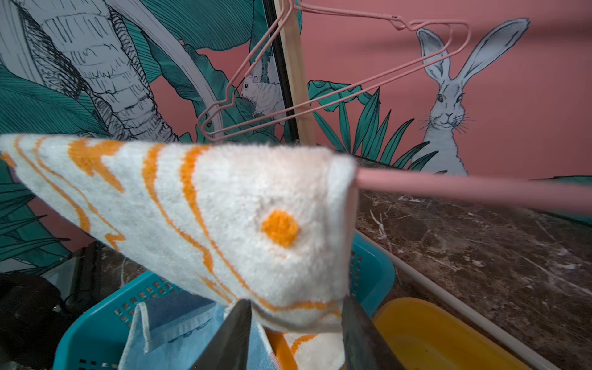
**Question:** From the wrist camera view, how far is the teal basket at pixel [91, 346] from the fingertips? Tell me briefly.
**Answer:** 33.5 centimetres, roughly.

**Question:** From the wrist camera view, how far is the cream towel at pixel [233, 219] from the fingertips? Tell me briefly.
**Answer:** 5.1 centimetres, roughly.

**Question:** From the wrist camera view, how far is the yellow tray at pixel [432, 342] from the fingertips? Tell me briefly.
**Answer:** 26.0 centimetres, roughly.

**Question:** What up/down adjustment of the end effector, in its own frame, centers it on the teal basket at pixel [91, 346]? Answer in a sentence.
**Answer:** You'd move 19.4 centimetres down.

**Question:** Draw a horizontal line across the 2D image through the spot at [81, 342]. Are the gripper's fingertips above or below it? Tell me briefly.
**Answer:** The gripper's fingertips appear above the spot at [81, 342] in the 2D image.

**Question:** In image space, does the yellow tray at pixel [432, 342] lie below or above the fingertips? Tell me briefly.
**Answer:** In the picture, the yellow tray at pixel [432, 342] is below the fingertips.

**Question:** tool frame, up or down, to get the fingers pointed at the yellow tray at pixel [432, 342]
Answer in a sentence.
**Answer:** You'd move down.

